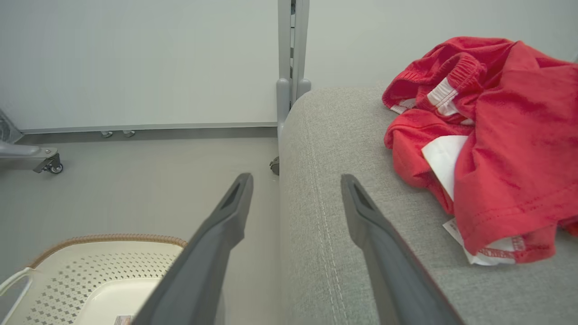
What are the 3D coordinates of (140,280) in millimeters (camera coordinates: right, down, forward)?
(-308, 247, 452)

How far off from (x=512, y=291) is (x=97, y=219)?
2.632 feet

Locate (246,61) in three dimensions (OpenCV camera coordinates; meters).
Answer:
(-0.122, -0.296, 0.643)

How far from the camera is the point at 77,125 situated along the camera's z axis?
0.743 meters

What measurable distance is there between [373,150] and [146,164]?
742 millimetres

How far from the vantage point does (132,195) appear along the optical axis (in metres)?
0.637

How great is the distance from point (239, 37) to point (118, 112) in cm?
48.1

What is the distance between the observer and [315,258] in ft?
0.676

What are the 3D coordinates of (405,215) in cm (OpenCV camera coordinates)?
(10.5, 4.8, 19.6)

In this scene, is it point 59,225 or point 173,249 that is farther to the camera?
point 59,225

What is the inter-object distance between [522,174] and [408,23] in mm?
629

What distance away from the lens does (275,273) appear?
48.7 centimetres

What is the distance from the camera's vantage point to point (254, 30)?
0.591 metres

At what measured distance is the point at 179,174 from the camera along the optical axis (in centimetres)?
70.1

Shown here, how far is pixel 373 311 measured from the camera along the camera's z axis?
15.7 centimetres

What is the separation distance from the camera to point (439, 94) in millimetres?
206

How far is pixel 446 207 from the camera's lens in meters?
0.182

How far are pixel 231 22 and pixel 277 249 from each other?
59.3cm

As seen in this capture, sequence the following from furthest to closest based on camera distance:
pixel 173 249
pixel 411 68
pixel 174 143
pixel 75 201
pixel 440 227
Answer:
pixel 174 143, pixel 75 201, pixel 173 249, pixel 411 68, pixel 440 227

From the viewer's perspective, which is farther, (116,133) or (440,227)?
(116,133)

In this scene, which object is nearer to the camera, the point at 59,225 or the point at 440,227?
the point at 440,227

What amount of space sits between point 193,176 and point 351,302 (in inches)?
24.87

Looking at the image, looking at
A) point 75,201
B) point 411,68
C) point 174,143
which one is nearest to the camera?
point 411,68
